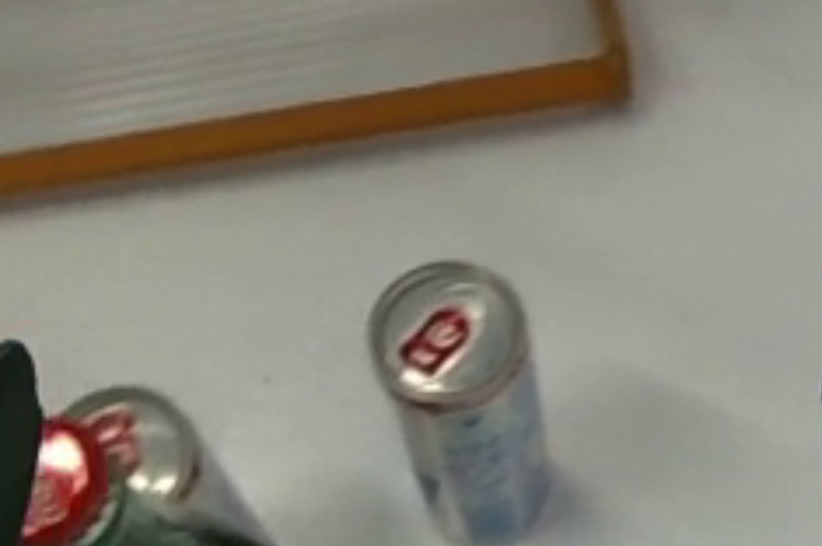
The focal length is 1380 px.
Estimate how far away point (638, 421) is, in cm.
56.1
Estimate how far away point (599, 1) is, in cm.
64.3
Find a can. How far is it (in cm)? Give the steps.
Pixel: (449, 334)
Edges: (399, 426), (532, 382)
Apparent span = √((532 - 399)² + (426 - 382)²) = 140 px
Physical span ≈ 4.6 cm
Distance from the camera = focal length × physical span / apparent span = 1380 × 4.6 / 140 = 45.3 cm
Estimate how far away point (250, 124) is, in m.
0.635
